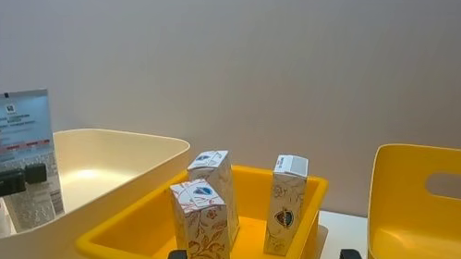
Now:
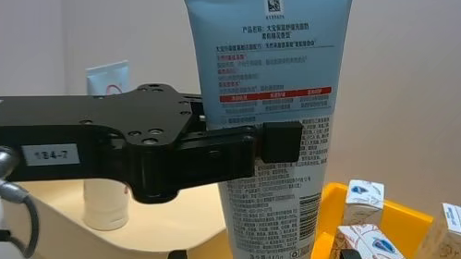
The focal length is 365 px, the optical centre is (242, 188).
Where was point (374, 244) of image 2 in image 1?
[195, 191]
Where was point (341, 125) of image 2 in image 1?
[203, 112]
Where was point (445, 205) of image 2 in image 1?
[280, 156]
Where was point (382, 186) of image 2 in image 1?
[225, 152]
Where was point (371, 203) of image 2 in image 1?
[209, 164]
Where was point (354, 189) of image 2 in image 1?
[199, 158]
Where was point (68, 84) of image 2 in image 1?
out of view
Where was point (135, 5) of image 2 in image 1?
[0, 39]
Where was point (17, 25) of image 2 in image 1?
out of view
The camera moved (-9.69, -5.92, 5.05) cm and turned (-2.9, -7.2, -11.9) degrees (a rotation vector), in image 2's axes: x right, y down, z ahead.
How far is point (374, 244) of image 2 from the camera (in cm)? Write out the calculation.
Same point in image 1: (195, 191)
Lens distortion: small
With the camera's turn undone = (195, 191) rotated by (2.9, 7.2, 11.9) degrees = (243, 168)
Disparity in x = 243 - 374 = -131 px
Pixels from centre = 243 - 242 = 1 px
Depth = (focal length · move right - pixels from centre · move ahead) / disparity = (365 · (-9.69) - 1 · 5.05) / (-131) = (-3536.85 - 5.05) / (-131) = -3541.9 / (-131) = 27.0 cm
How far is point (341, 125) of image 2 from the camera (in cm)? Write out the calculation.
Same point in image 1: (203, 112)
Lens distortion: small
With the camera's turn undone = (203, 112) rotated by (2.9, 7.2, 11.9) degrees = (267, 91)
Disparity in x = 267 - 341 = -74 px
Pixels from centre = 267 - 242 = 25 px
Depth = (focal length · move right - pixels from centre · move ahead) / disparity = (365 · (-9.69) - 25 · 5.05) / (-74) = (-3536.85 - 126.25) / (-74) = -3663.1 / (-74) = 49.5 cm
